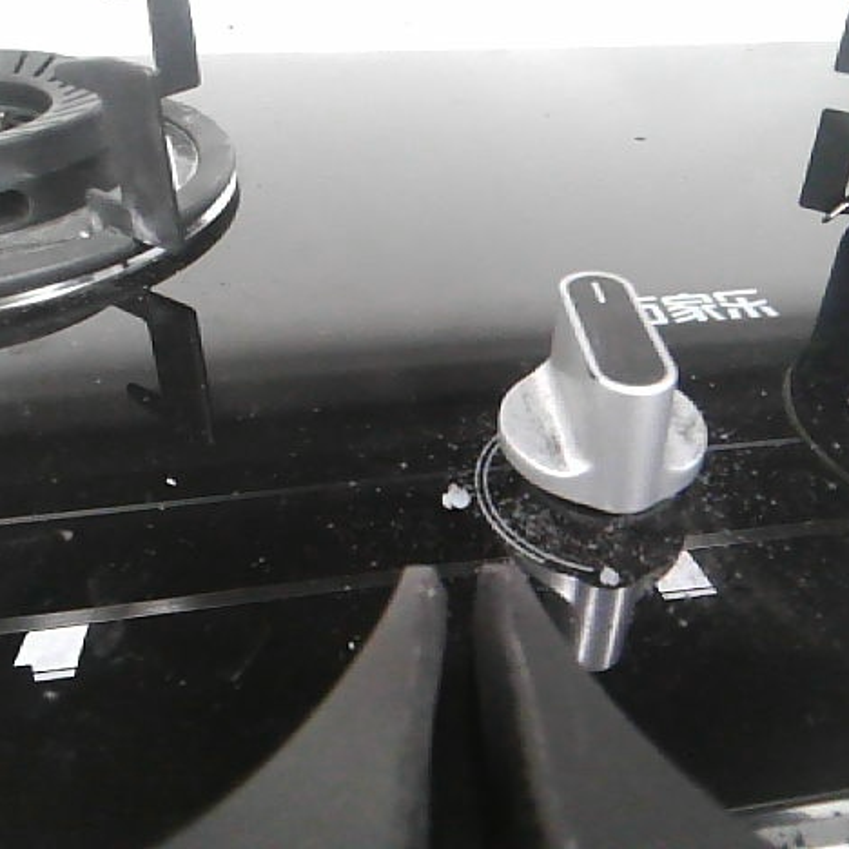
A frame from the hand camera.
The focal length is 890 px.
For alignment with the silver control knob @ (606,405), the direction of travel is right.
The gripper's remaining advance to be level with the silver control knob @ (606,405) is two inches.
